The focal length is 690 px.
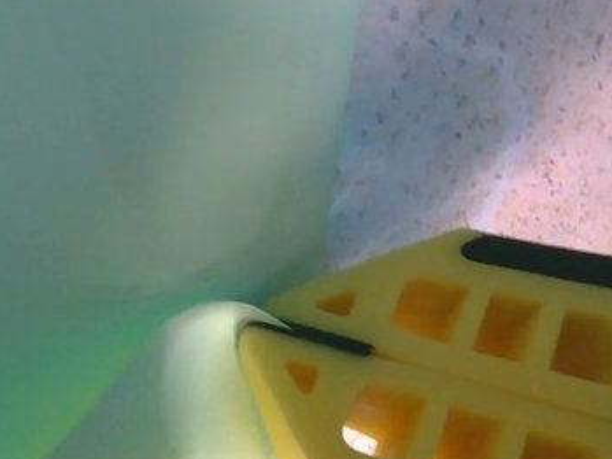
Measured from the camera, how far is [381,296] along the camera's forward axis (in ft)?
0.36

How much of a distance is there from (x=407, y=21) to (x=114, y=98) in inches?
2.28

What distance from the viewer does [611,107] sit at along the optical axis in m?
0.22

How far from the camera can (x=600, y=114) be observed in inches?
8.47

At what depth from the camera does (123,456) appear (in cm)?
10.4

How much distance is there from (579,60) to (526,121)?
0.084 ft

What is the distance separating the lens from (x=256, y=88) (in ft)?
0.32

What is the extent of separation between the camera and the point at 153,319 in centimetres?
10.0

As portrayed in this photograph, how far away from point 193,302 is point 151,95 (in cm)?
3.5

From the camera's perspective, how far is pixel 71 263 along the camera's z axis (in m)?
0.08

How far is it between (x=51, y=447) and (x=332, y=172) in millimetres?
63

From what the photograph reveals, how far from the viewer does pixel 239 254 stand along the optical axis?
10.9 centimetres

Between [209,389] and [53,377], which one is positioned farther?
[209,389]

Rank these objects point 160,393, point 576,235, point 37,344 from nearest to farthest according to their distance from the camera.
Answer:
1. point 37,344
2. point 160,393
3. point 576,235

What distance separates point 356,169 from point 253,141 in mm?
30

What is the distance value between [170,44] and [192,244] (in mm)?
30

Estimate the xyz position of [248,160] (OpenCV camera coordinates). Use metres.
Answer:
(-0.009, -0.010, 0.101)

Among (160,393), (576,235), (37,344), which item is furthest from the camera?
(576,235)

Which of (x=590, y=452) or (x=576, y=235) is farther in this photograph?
(x=576, y=235)

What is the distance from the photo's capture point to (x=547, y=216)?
8.70 inches

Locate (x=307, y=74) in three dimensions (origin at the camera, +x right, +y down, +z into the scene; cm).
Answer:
(0.0, -2.3, 10.4)

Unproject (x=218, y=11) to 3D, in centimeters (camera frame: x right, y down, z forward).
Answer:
(-1.1, -2.7, 8.6)
